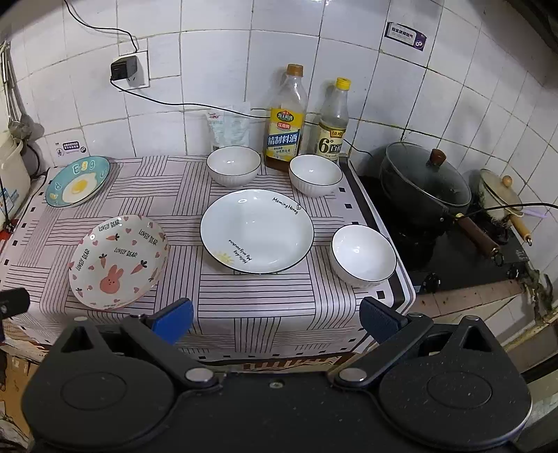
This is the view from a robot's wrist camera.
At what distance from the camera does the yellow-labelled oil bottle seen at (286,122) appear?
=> Around 50.0 cm.
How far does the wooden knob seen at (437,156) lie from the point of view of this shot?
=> Maybe 47.6 cm.
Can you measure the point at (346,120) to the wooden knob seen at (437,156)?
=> Best guess: 22.5 cm.
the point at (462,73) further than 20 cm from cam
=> Yep
